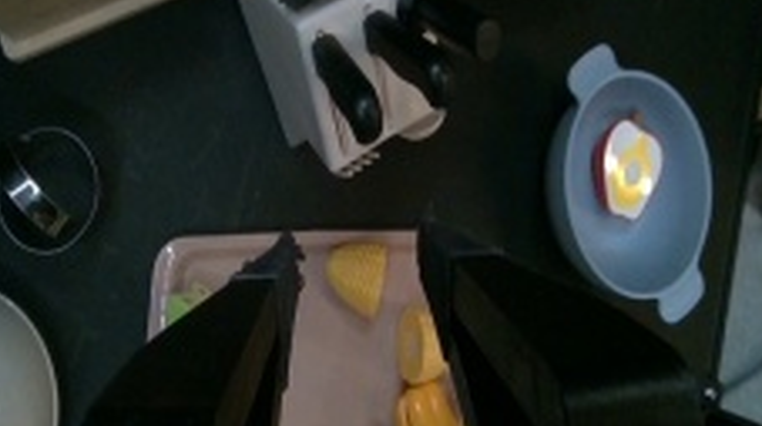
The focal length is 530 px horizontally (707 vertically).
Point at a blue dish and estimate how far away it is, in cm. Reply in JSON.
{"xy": [629, 256], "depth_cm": 42.9}
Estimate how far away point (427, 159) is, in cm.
42.9
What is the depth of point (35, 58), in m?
0.368
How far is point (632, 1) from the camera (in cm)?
50.5
